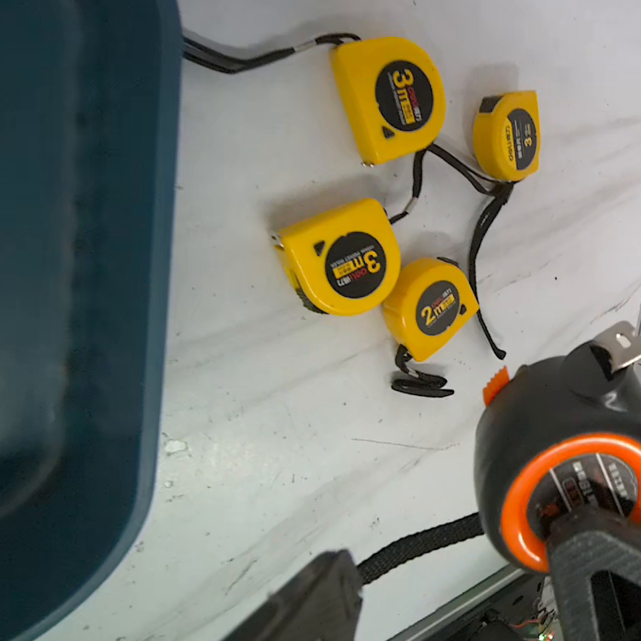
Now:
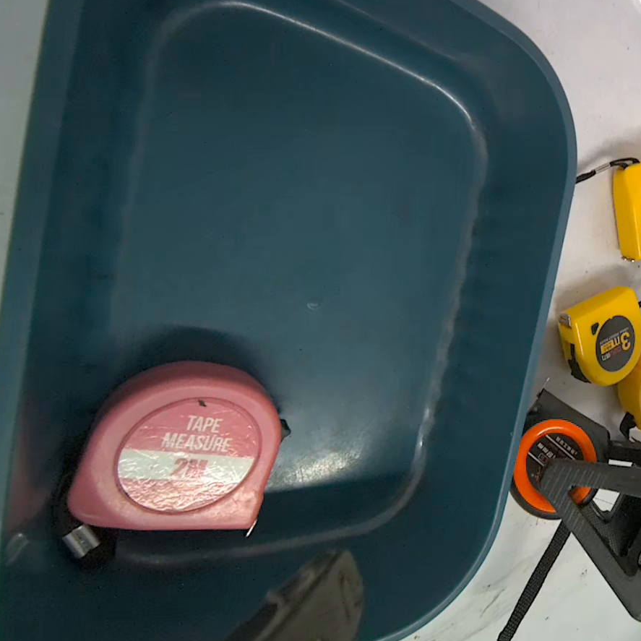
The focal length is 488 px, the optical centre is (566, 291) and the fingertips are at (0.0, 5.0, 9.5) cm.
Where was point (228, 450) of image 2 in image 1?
out of view
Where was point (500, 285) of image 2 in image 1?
[117, 190]
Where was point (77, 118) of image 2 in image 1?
out of view
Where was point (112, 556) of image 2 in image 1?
out of view
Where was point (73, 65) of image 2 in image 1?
out of view
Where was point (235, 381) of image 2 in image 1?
out of view
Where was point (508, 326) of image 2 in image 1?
[125, 243]
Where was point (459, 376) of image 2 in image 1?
[95, 319]
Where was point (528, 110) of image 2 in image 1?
out of view
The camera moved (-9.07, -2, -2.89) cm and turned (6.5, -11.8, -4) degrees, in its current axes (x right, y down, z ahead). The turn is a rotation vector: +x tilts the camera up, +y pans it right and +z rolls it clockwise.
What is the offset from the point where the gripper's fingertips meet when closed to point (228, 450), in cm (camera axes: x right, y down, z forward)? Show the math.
Match in image 1: out of view, so can't triangulate
Estimated depth ~ 19.0 cm
Right of the camera ~ -13.2 cm
Down from the camera ~ 5.8 cm
Offset = (right, down, depth) - fingertips = (-13.2, 5.8, 19.0) - (0.0, 5.0, 9.5) = (-13.2, 0.8, 9.5) cm
Between the fingers? no
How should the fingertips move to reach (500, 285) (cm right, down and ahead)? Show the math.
Match in image 1: (117, 190)
Lens distortion: small
Corrected for the turn = (117, 190) rotated by (-6.5, 11.8, 4) degrees = (285, 234)
Shift in x = 285 - 500 = -215 px
Pixels from centre = 285 - 566 = -281 px
Depth = (focal length * move right - pixels from centre * move ahead) / shift = (488 * (-9.07) - (-281) * (-2.89)) / (-215) = (-4426.16 - 812.09) / (-215) = -5238.25 / (-215) = 24.4 cm
Right of the camera = (x - centre x) * depth / focal length = (500 - 566) * 24.4 / 488 = -3.3 cm
Down from the camera = (y - centre y) * depth / focal length = (285 - 291) * 24.4 / 488 = -0.3 cm
Offset = (right, down, depth) - fingertips = (-3.3, -0.3, 24.4) - (0.0, 5.0, 9.5) = (-3.3, -5.3, 14.9) cm
Between the fingers? no
